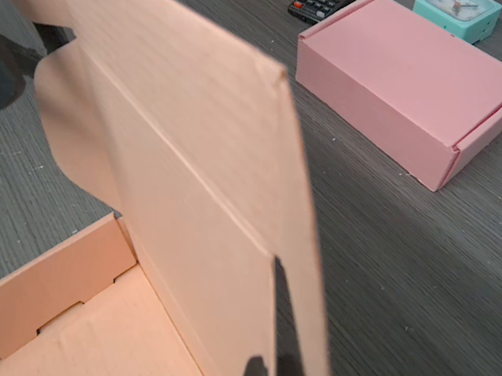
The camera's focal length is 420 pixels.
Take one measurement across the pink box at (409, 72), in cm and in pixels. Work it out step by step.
Real size: about 10.9 cm
Endpoints: (361, 132), (445, 30)
Size in pixels = sqrt((445 - 361)^2 + (132 - 30)^2) = 132 px
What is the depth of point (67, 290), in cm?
22.8
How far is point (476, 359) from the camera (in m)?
0.225
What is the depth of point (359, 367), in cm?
22.3
